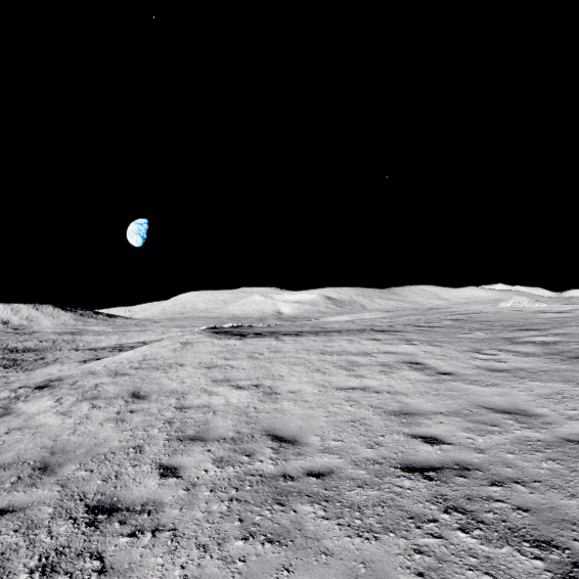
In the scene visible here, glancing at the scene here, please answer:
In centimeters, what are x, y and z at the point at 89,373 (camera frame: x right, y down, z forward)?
(-976, 420, 1563)

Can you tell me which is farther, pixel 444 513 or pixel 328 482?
pixel 328 482

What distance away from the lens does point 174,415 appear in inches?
303

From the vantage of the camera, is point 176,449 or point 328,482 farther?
point 176,449

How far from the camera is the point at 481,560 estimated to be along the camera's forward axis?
2.77 m

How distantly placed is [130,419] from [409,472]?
6351 mm

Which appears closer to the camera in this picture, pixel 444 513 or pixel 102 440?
pixel 444 513

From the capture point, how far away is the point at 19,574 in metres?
3.10

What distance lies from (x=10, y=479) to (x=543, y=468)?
7.73m

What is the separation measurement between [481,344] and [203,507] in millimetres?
11268

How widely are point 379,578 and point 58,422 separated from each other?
27.8ft

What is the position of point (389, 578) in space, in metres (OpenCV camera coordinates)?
(0.78, 2.29, 2.65)

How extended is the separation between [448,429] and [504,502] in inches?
86.8

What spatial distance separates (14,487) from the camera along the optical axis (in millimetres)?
4876

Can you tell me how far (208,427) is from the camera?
22.2 feet

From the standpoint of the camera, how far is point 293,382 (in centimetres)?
952

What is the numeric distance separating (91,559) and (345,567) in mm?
2521

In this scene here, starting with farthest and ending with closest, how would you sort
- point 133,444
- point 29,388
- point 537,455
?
point 29,388
point 133,444
point 537,455

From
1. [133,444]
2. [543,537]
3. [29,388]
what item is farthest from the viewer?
[29,388]

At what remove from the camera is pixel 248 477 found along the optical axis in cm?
467

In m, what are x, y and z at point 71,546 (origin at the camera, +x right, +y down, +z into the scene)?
(-2.34, 2.77, 3.45)

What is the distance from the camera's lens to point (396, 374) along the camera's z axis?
9.31m

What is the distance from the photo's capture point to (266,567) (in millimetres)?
2883
